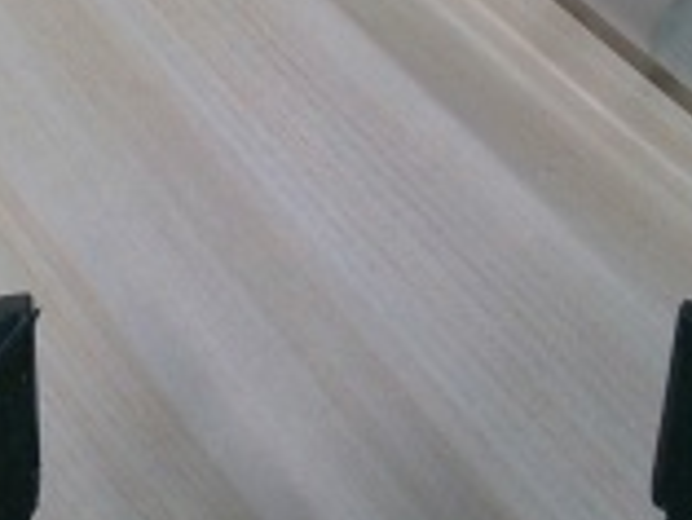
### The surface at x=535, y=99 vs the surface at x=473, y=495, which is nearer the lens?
the surface at x=473, y=495

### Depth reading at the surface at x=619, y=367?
144 millimeters

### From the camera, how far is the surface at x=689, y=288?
151 millimeters

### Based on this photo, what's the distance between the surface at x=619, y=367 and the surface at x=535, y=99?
49 millimeters

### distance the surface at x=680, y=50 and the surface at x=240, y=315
80 millimeters

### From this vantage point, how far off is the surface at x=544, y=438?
139 millimeters

